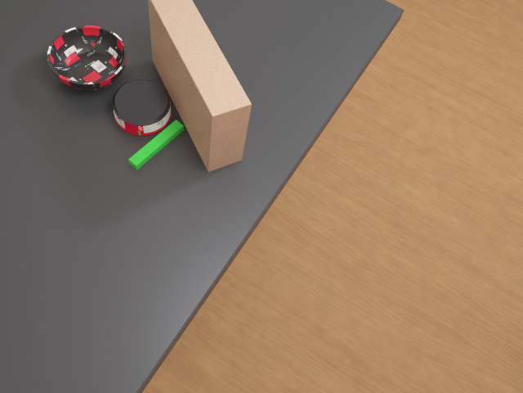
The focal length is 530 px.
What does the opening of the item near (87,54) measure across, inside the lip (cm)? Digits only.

10.8

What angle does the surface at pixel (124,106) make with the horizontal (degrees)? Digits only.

0

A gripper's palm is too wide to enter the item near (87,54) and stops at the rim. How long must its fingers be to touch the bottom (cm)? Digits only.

3.5

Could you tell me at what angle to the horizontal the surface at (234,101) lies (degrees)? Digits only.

0

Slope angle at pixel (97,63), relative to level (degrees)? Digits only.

0

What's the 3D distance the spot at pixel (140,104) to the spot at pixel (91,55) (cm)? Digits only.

14.3

